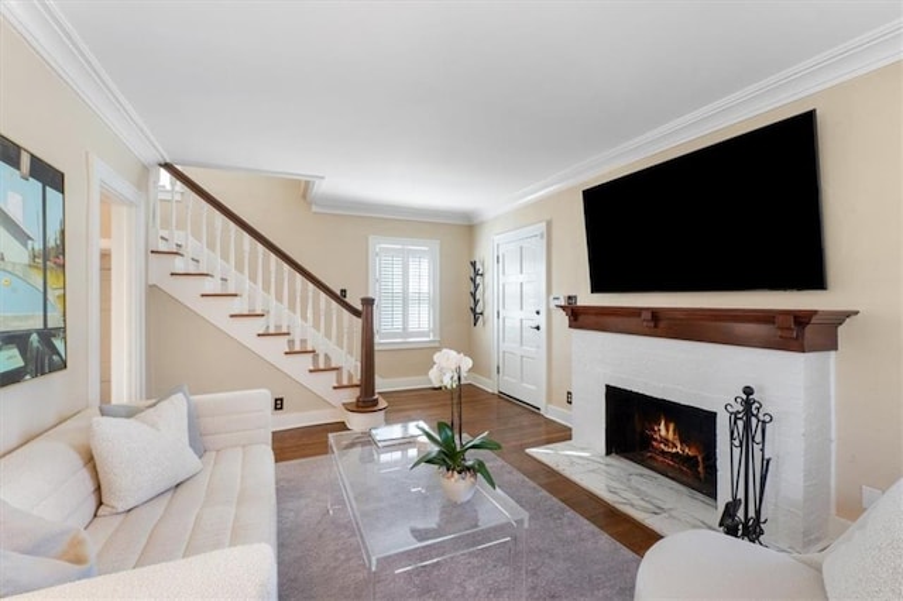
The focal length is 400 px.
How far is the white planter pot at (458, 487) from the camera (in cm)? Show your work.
Endpoints: (440, 481), (477, 481)
Physical size: about 16.2 cm
Size in pixels = 477 - 440 = 37 px
Distance = focal length * physical size / size in pixels = 400 * 16.2 / 37 = 175.1 cm
